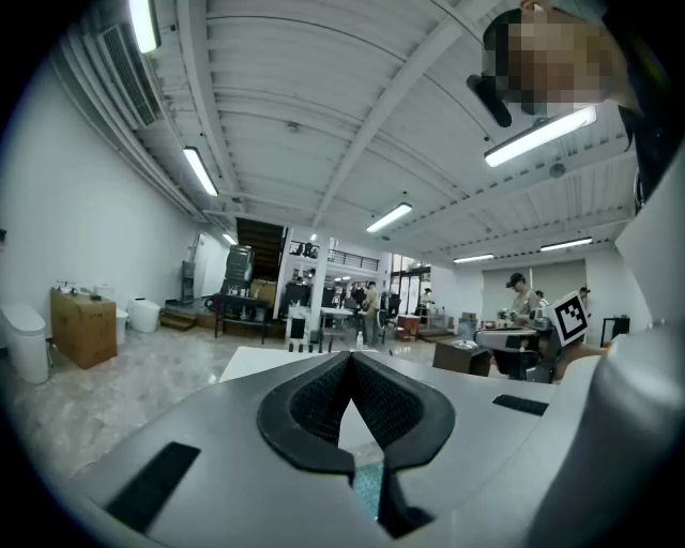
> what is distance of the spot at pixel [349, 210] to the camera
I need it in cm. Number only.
296.0
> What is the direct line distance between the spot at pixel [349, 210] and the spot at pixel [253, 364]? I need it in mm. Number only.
2829
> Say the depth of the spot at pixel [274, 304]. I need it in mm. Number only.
3475
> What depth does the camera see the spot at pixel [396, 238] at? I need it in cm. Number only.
351.5
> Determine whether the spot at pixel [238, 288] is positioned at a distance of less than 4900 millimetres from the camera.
yes
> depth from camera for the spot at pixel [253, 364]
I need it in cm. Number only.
107.5
